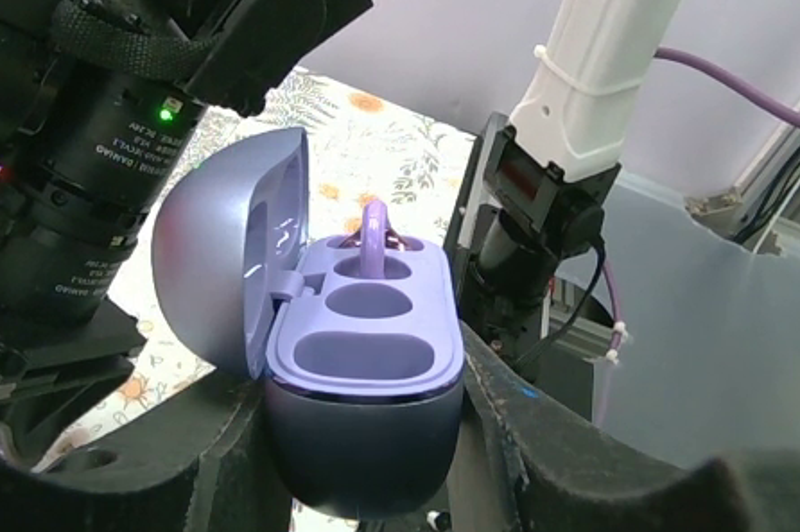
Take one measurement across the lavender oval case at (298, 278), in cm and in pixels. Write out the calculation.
Real size ≈ 5.3 cm
Edges: (211, 159), (444, 479)
Size in pixels = √((444 − 211)² + (479 − 159)²) = 396 px
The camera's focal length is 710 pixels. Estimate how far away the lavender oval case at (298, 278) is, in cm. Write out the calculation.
Depth = focal length × real size ÷ size in pixels = 710 × 5.3 ÷ 396 = 9.5 cm
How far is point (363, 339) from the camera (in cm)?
9.5
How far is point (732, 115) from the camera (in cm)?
74.2
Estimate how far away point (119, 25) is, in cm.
22.2
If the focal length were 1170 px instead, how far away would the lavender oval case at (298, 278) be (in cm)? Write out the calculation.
Depth = focal length × real size ÷ size in pixels = 1170 × 5.3 ÷ 396 = 15.7 cm
